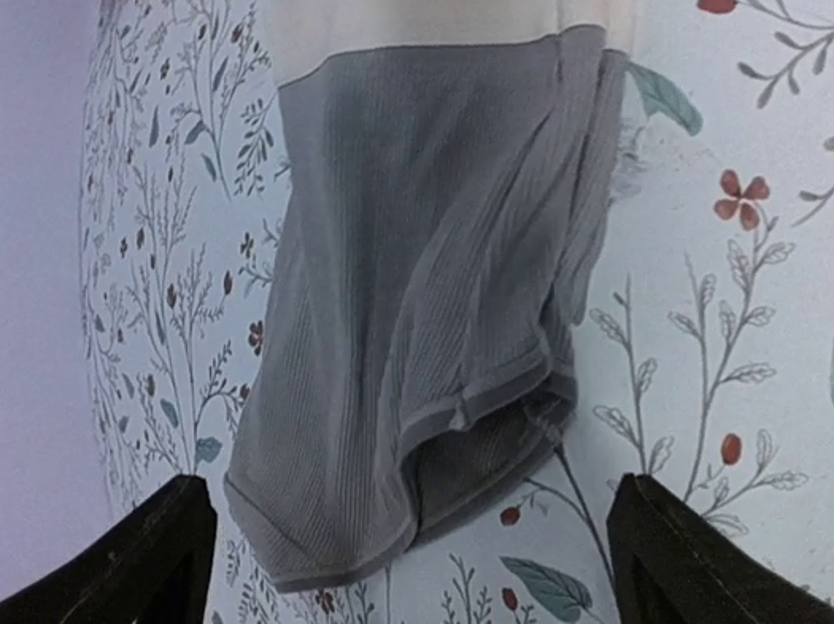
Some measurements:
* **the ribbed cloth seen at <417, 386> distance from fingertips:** 5 centimeters
